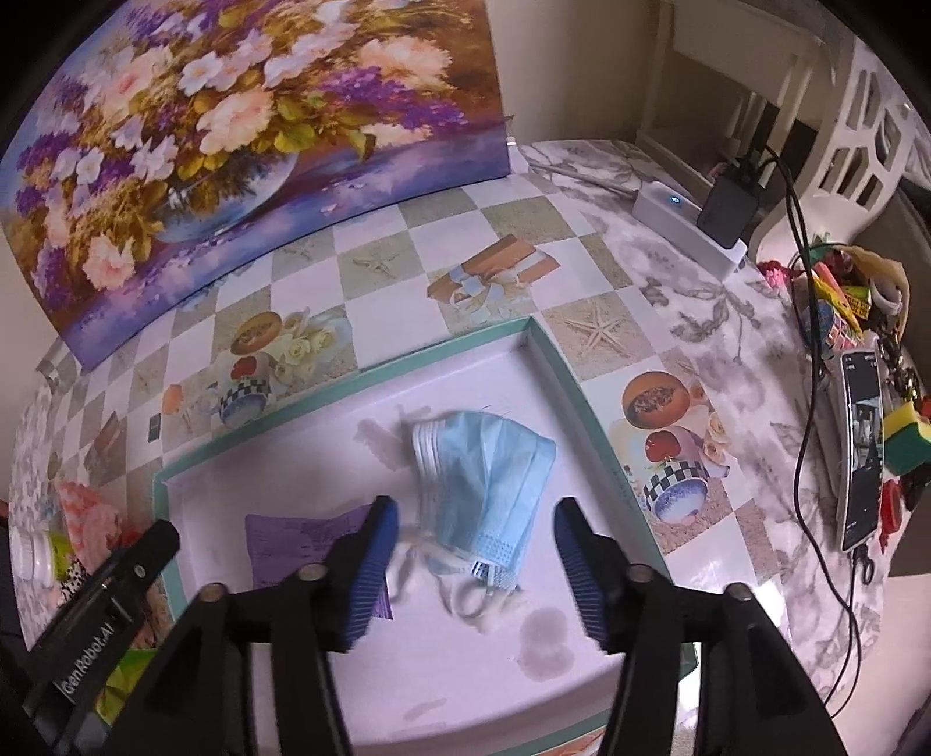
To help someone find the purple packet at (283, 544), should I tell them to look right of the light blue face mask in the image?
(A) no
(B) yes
(A) no
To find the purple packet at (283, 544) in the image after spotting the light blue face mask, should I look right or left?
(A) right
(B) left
(B) left
